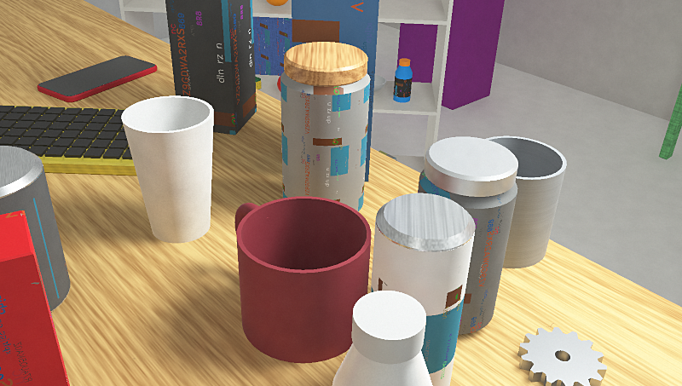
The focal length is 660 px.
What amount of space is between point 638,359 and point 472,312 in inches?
4.64

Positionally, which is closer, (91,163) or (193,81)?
(91,163)

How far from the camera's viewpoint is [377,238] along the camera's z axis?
0.349m

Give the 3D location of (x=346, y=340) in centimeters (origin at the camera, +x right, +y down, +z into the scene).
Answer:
(0.4, 9.9, 44.1)

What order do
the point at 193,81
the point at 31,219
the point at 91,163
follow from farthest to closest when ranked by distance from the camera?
the point at 193,81 → the point at 91,163 → the point at 31,219

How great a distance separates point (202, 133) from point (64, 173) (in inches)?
8.55

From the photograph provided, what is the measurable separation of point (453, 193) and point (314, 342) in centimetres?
13.2

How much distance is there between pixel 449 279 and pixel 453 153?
106 mm

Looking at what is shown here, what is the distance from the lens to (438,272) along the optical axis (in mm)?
337

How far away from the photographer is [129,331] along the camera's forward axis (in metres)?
0.457

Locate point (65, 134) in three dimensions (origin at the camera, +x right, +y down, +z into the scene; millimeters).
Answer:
(-286, -61, 678)

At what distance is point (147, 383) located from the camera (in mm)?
417

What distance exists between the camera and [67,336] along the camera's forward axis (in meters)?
0.451

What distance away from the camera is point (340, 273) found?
1.332 ft

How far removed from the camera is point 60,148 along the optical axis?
0.650 meters

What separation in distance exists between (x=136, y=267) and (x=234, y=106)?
246mm

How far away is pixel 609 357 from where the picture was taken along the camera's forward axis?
450 mm

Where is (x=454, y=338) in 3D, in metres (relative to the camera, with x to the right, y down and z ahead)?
(0.065, 0.083, 0.376)

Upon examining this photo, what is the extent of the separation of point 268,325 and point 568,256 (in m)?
0.269

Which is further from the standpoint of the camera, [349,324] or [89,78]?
[89,78]

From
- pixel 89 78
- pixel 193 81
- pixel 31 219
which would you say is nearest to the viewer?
pixel 31 219

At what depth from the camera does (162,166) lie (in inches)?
19.74

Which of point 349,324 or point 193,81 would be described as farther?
point 193,81
